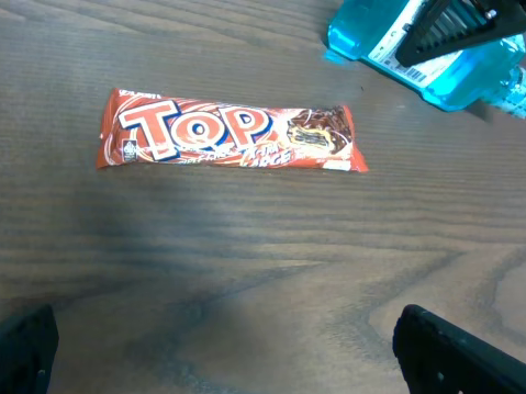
the candy bar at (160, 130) less than 10 cm from the end effector fingertips
No
how do i move the hand so it points straight at the bottle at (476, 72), left/right and up/down
In centimetres, please. Reply in plain English.
Slide 20 cm right and 4 cm up.
Please estimate how far the bottle lies ahead of the gripper tips along its pointing axis. In centimetres, please. Reply in plain English.
That'd be 22 cm.
